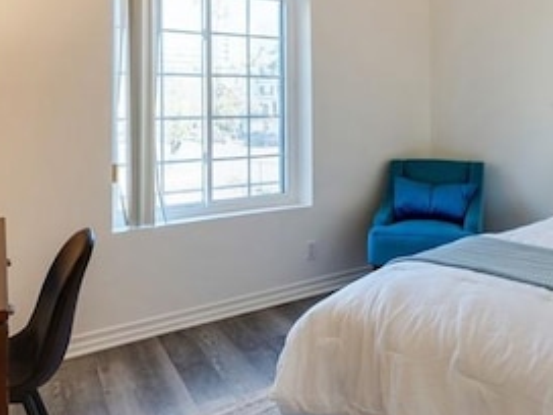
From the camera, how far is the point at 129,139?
378 cm

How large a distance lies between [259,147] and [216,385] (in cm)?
172

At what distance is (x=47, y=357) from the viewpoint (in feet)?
6.77

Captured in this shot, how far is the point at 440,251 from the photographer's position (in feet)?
8.55

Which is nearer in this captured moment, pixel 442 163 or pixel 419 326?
pixel 419 326

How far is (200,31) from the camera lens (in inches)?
159

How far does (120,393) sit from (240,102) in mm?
1929

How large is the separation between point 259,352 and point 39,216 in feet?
4.34

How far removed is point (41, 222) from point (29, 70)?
0.77m

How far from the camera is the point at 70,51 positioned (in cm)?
356

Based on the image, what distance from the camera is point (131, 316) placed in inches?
152

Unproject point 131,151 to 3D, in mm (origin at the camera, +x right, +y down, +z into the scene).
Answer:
(-780, -317, 3792)

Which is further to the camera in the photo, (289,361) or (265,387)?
(265,387)

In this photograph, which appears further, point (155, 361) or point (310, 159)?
point (310, 159)

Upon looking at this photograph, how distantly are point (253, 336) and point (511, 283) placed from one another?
78.0 inches

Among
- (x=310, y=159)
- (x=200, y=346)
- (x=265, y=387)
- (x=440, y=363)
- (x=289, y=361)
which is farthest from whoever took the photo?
(x=310, y=159)

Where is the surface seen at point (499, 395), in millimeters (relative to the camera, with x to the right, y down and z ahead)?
(646, 547, 1794)

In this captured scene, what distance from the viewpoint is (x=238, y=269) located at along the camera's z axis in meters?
4.23

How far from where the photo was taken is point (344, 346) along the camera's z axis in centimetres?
230

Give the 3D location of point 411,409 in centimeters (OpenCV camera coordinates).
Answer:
(44, 65, 204)

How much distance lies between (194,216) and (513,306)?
2518mm

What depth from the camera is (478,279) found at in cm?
220

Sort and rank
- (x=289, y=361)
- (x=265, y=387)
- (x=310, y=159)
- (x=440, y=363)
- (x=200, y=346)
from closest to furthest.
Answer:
(x=440, y=363) → (x=289, y=361) → (x=265, y=387) → (x=200, y=346) → (x=310, y=159)
